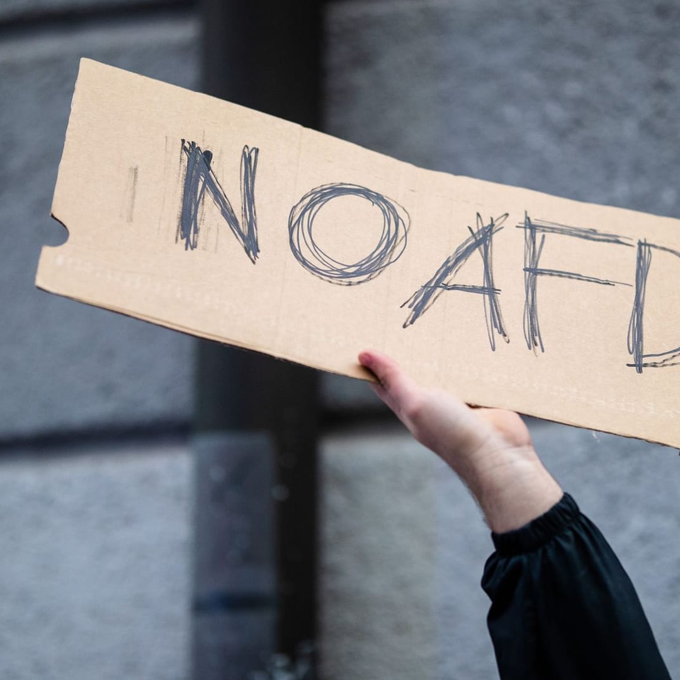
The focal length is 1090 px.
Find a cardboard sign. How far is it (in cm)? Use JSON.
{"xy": [410, 271], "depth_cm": 90.4}
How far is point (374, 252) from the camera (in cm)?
90.3
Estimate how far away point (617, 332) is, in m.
0.928
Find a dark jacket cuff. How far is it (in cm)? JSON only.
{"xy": [538, 529], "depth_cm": 87.7}
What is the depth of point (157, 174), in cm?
84.9
